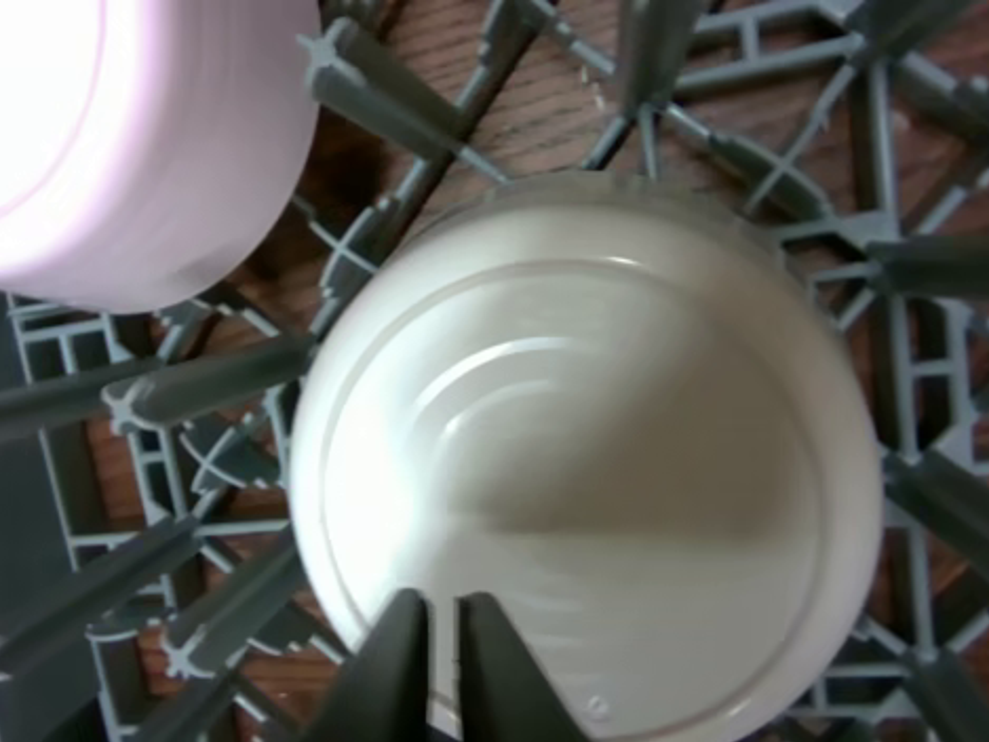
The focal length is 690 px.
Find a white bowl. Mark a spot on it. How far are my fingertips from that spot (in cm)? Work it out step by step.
Where the fingertips would meet: pixel (439, 628), depth ≈ 9.5 cm
White bowl: pixel (585, 450), depth ≈ 10.4 cm
Ahead = object depth - fingertip depth = 10.4 - 9.5 = 0.9 cm
Right of the fingertips ≈ 2.2 cm
Down from the fingertips ≈ -2.4 cm
Total distance = √(ahead² + right² + down²) = √(0.9² + 2.2² + (-2.4)²) = 3.4 cm
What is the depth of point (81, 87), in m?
0.12
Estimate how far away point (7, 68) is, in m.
0.12
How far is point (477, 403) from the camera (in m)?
0.11
